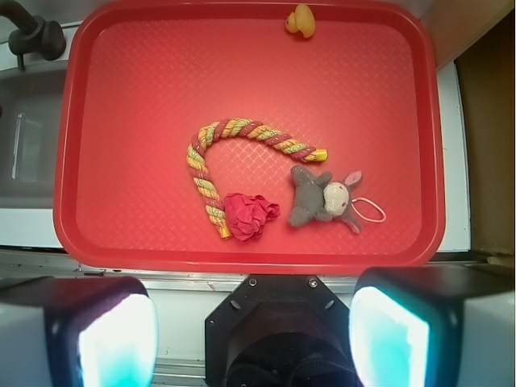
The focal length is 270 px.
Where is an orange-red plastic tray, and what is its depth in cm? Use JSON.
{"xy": [161, 106], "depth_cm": 29.4}
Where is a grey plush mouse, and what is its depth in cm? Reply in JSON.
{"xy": [322, 200], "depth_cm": 25.6}
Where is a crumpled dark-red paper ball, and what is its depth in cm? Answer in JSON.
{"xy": [249, 215], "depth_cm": 24.1}
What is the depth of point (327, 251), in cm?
28.1
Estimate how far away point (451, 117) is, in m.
0.289
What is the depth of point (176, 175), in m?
0.288
